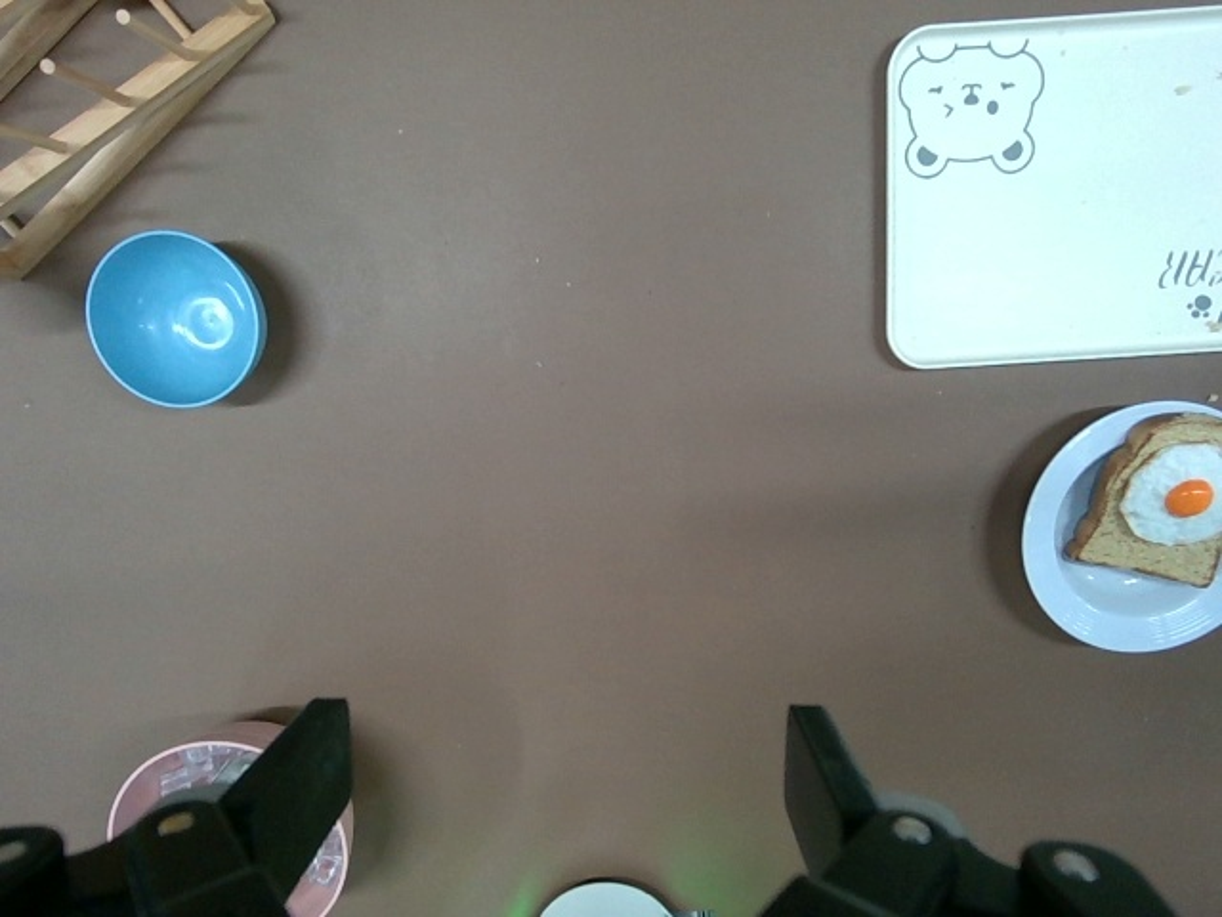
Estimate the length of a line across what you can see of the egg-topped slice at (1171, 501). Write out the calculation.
Physical size ≈ 8.2 cm
Opposite edges: (1171, 446), (1171, 545)
Apparent size = 545 - 446 = 99 px
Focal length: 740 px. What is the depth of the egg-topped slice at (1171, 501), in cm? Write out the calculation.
Distance from the camera = focal length · physical size / apparent size = 740 · 8.2 / 99 = 61.3 cm
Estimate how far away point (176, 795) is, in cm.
65.0
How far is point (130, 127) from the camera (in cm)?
56.9
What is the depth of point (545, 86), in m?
0.589
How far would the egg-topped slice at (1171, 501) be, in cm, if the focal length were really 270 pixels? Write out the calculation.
Distance from the camera = focal length · physical size / apparent size = 270 · 8.2 / 99 = 22.4 cm
